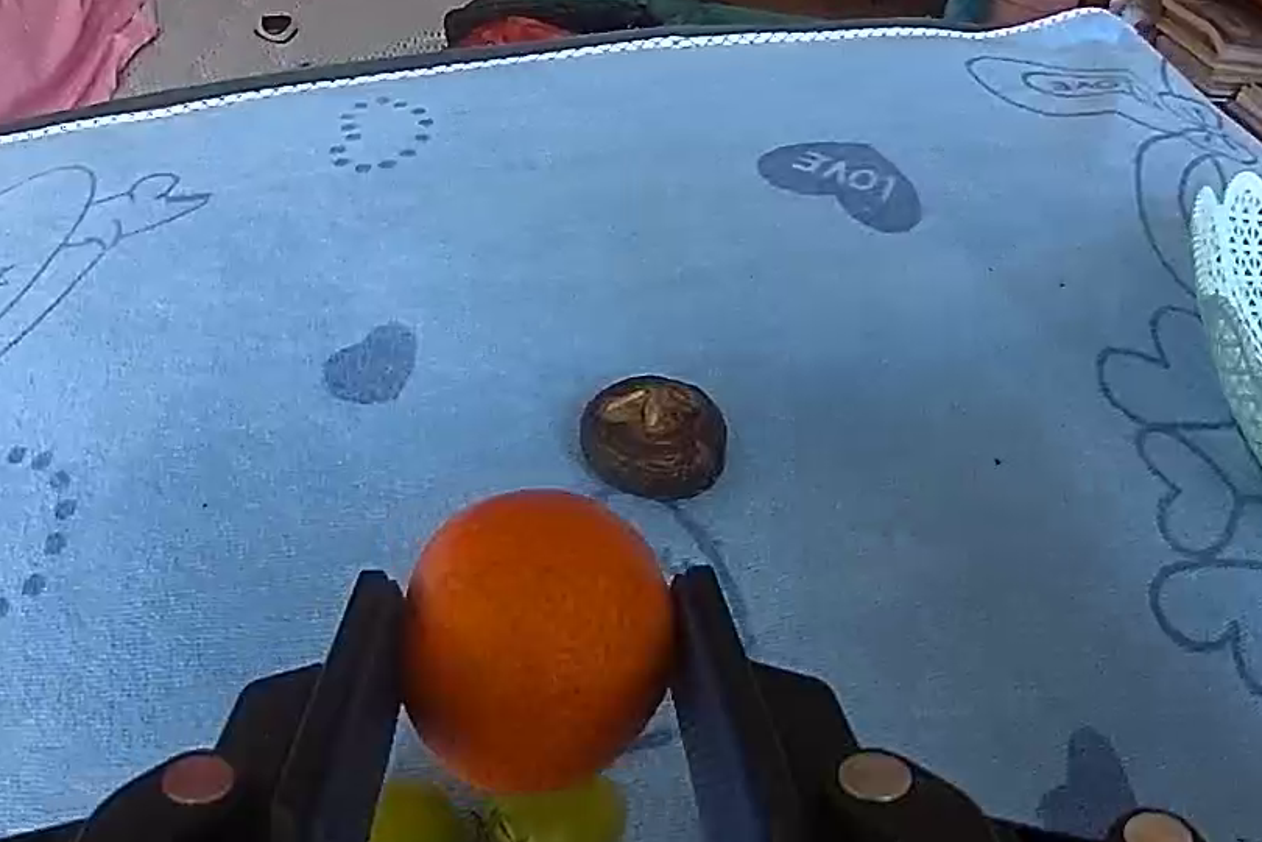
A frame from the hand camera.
(1) How far apart are the dark brown round fruit at (653, 437) and the orange at (541, 619) in real space, point to point? Roughly is fine.
Solution: 0.16 metres
(2) I'm curious how wide the orange at (541, 619) is. Roughly is fine.
Solution: 0.03 metres
(3) I need the width of the dark brown round fruit at (653, 437). Roughly is fine.
Solution: 0.04 metres
(4) Camera-to-blue towel range? Roughly is fine.
Solution: 0.28 metres
